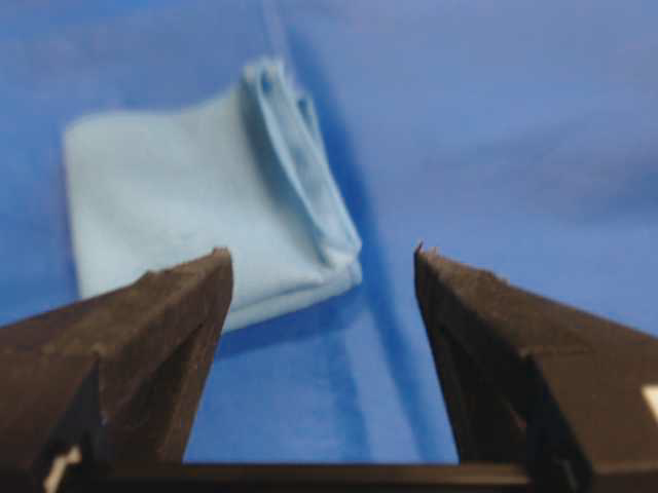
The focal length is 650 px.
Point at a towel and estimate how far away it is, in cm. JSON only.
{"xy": [229, 172], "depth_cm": 37.2}
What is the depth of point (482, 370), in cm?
11.3
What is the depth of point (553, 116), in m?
0.385
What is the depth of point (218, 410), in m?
0.323
